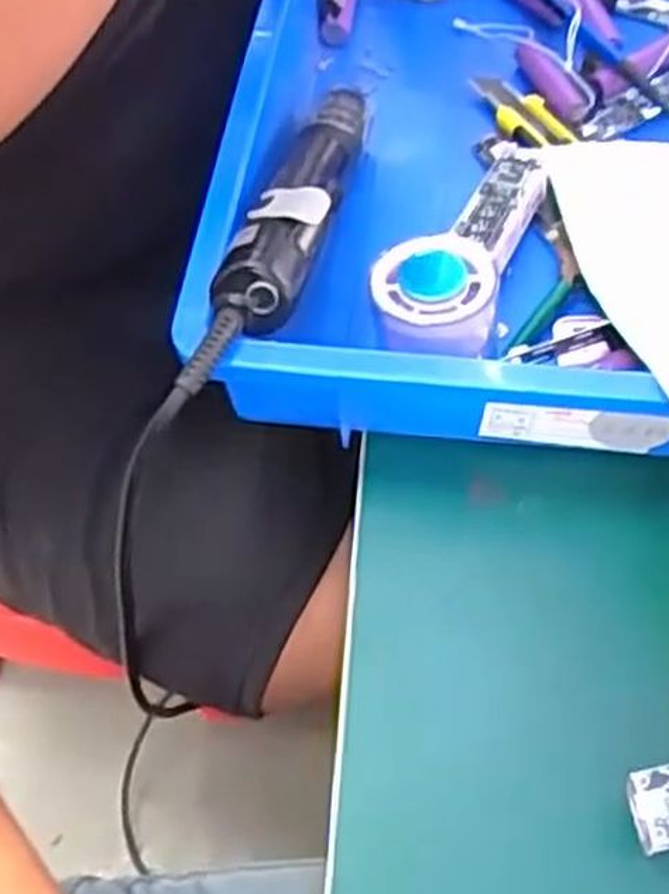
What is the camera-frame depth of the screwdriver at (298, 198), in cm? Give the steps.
Edges: (355, 90), (241, 330)
Real size across the line of sight ~ 12.8 cm
Apparent size = sqrt((355 - 241)**2 + (330 - 90)**2) = 266 px
Focal length ~ 1020 px
Depth = focal length * real size / apparent size = 1020 * 12.8 / 266 = 49.1 cm
